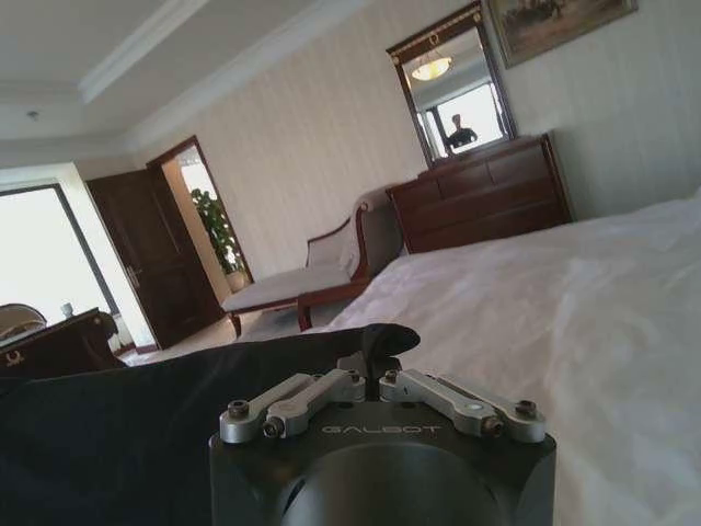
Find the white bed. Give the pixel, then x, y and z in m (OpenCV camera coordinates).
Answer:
(570, 297), at (0.433, 0.059, 0.822)

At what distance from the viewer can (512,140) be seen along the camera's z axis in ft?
10.15

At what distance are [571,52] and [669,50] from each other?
0.54 m

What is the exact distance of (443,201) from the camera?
3076mm

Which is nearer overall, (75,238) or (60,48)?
(60,48)

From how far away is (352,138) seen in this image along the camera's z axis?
3777 millimetres

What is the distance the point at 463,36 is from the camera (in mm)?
3066

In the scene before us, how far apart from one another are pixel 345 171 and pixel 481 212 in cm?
141.8

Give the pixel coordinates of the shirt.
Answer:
[142,429]

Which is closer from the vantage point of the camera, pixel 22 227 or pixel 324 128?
pixel 324 128

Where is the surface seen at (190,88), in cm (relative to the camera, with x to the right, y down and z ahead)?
(-155.5, -179.2, 426.4)

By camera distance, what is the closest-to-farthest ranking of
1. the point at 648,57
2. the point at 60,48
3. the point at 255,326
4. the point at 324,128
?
the point at 648,57 → the point at 60,48 → the point at 324,128 → the point at 255,326

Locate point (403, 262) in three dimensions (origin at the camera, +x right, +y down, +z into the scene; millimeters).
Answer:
(225, -18, 1663)

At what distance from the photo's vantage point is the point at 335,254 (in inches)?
156.67

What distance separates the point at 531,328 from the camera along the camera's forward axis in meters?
0.77

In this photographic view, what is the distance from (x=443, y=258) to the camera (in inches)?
58.27

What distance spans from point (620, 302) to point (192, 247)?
5.18 m

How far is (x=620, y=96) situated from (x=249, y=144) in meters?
3.18

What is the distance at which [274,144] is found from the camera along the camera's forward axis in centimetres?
418.1
